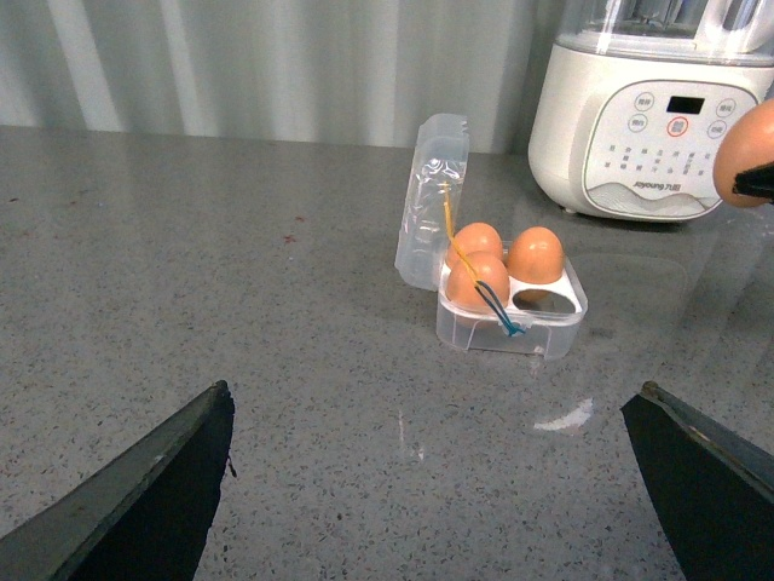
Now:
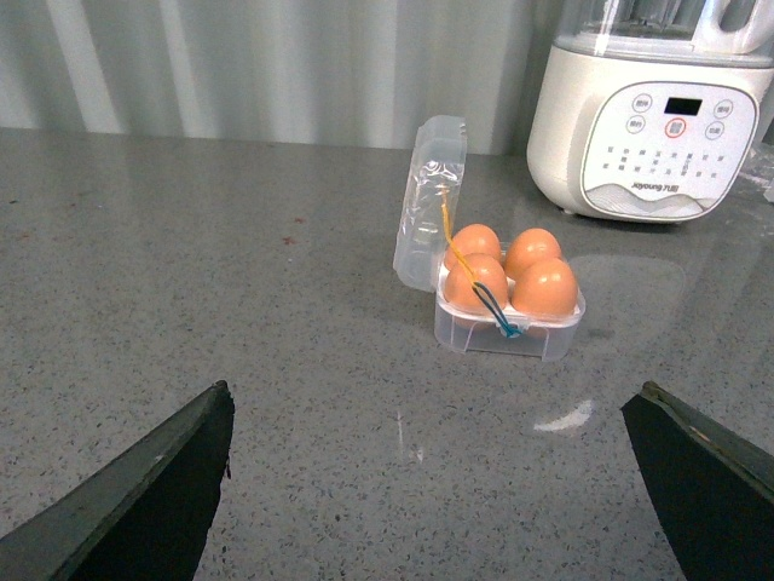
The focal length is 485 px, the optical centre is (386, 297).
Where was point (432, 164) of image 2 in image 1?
[434, 162]
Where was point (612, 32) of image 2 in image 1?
[614, 30]
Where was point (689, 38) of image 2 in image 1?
[692, 36]
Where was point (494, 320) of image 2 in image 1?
[496, 318]
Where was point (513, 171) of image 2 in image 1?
[514, 170]
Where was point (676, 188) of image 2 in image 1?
[678, 187]
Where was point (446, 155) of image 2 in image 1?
[448, 153]
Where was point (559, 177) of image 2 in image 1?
[560, 176]
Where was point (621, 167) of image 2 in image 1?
[622, 166]
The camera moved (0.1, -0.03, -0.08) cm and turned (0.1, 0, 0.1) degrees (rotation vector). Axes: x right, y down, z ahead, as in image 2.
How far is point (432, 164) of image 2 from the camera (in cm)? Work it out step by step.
Same point in image 1: (434, 162)
Lens distortion: small
Without the rotation = (434, 162) rotated by (-0.1, 0, -0.1) degrees = (434, 163)
Shift in x = 434 − 432 = 2 px, too small to triangulate
Depth ≈ 27.9 cm
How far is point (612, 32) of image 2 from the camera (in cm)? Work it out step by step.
Same point in image 1: (614, 30)
Lens distortion: small
Without the rotation = (614, 30) rotated by (-0.1, 0, -0.1) degrees = (613, 31)
Shift in x = 613 − 612 = 1 px, too small to triangulate
Depth ≈ 48.3 cm
